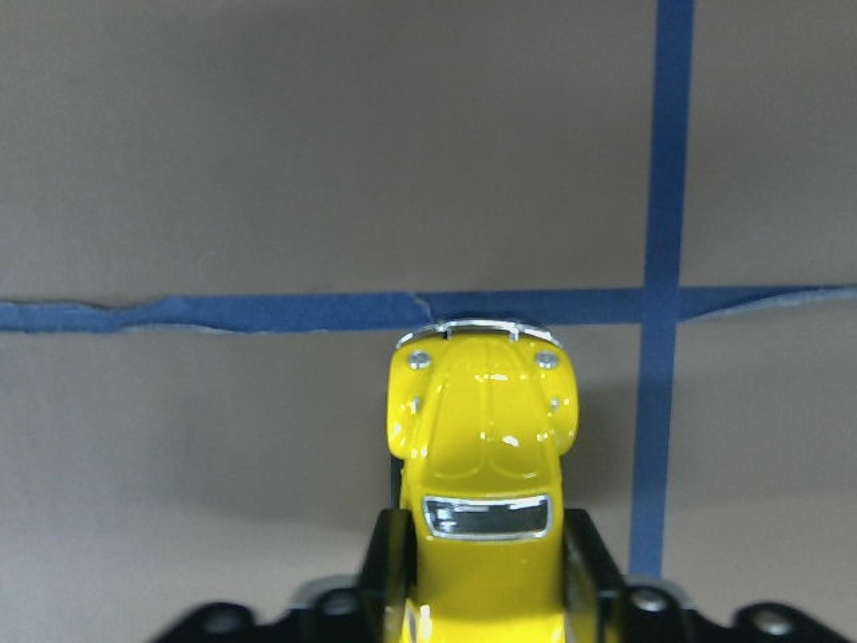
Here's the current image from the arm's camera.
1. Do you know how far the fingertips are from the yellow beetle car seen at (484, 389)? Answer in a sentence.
The straight-line distance between the gripper tips and the yellow beetle car seen at (484, 389) is 45 mm.
